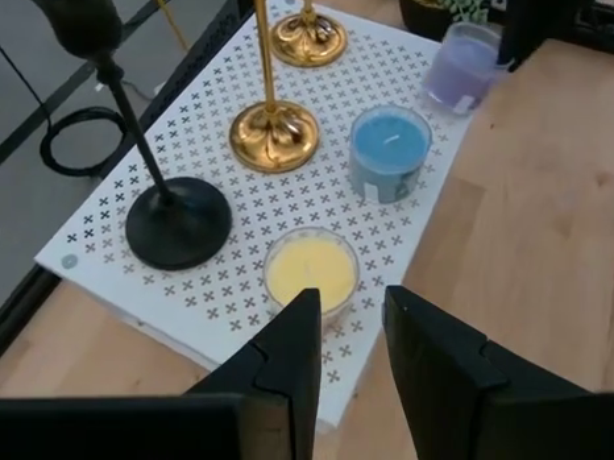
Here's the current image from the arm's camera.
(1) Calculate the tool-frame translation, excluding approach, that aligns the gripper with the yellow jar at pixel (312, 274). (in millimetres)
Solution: Left 9 millimetres, down 43 millimetres.
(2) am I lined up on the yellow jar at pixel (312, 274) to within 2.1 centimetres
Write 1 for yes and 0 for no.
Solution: 0
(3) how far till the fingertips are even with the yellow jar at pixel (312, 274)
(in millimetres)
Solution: 103 millimetres.
